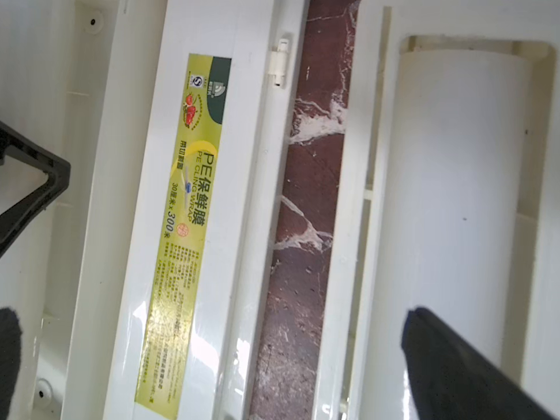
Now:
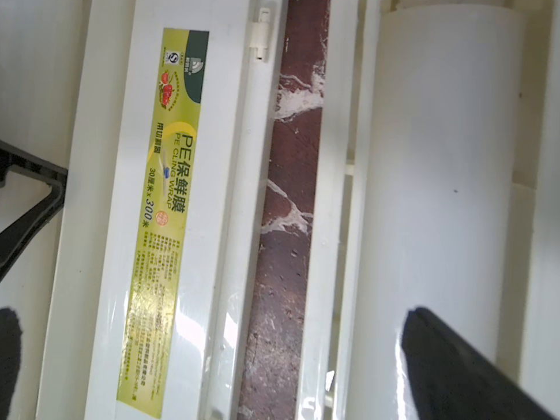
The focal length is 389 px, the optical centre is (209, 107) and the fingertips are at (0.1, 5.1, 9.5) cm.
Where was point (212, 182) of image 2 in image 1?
[230, 197]
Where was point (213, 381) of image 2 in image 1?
[227, 387]
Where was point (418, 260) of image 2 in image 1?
[429, 279]
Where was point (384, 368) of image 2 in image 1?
[393, 378]
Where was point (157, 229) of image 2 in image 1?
[177, 241]
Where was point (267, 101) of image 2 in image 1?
[284, 124]
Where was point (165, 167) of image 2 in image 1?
[187, 182]
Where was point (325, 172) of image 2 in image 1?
[345, 195]
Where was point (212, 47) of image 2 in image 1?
[234, 73]
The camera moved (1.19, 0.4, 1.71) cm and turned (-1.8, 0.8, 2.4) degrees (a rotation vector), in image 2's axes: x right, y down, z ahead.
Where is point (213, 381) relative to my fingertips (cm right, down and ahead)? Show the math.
Match in image 1: (227, 387)
Lens distortion: small
With the camera's turn undone = (227, 387) rotated by (1.8, -0.8, -2.4) degrees = (232, 368)
Disparity in x = 232 - 213 = 19 px
Pixels from centre = 232 - 209 = 23 px
Depth = (focal length × move right - pixels from centre × move ahead) / disparity = (389 × 1.19 - 23 × 1.71) / 19 = (462.91 - 39.33) / 19 = 423.58 / 19 = 22.3 cm
Right of the camera ≈ 0.2 cm
Down from the camera ≈ 14.7 cm
Offset = (right, down, depth) - fingertips = (0.2, 14.7, 22.3) - (0.1, 5.1, 9.5) = (0.1, 9.6, 12.8) cm
Between the fingers? no
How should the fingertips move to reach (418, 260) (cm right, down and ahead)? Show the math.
Match in image 1: (429, 279)
Lens distortion: small
With the camera's turn undone = (429, 279) rotated by (1.8, -0.8, -2.4) degrees = (426, 254)
Disparity in x = 426 - 418 = 8 px, too small to triangulate
Depth ≈ 14.6 cm
Right of the camera ≈ 7.9 cm
Down from the camera ≈ 5.4 cm
Offset = (right, down, depth) - fingertips = (7.9, 5.4, 14.6) - (0.1, 5.1, 9.5) = (7.8, 0.3, 5.1) cm
Between the fingers? no
